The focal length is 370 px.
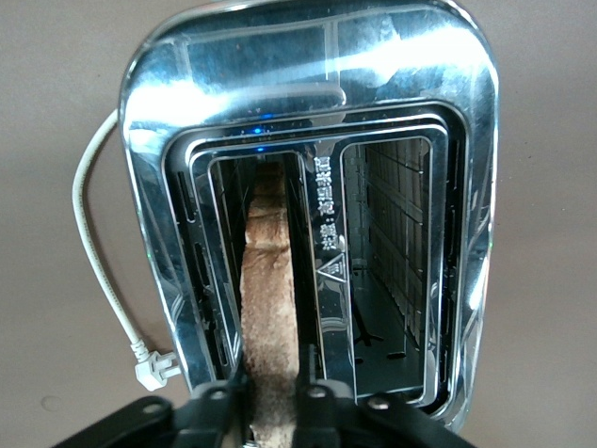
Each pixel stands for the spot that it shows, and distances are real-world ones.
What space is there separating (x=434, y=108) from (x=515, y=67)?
0.24 meters

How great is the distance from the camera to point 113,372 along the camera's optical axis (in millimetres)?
387

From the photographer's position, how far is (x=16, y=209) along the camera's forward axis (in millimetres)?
321

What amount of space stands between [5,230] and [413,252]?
35.2 cm

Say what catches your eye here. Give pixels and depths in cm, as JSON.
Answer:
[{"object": "toasted slice", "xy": [270, 308], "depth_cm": 13.1}, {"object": "plug", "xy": [151, 370], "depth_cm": 36.6}]

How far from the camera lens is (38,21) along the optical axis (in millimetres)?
275

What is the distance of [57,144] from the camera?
12.01 inches

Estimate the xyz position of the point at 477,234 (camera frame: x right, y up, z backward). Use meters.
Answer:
(0.079, -0.005, -0.159)

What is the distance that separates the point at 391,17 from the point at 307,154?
55mm

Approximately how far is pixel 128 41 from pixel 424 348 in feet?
0.99

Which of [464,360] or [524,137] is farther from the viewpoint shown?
[524,137]

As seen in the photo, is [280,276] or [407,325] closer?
[280,276]

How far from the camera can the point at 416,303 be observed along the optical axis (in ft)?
0.61

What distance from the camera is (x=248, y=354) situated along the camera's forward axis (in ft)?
0.43

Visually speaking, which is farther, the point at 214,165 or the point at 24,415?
the point at 24,415

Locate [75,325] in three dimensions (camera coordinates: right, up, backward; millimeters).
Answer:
(-224, -102, -364)

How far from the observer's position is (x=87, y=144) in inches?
12.06

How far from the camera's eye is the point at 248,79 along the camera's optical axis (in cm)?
12.9
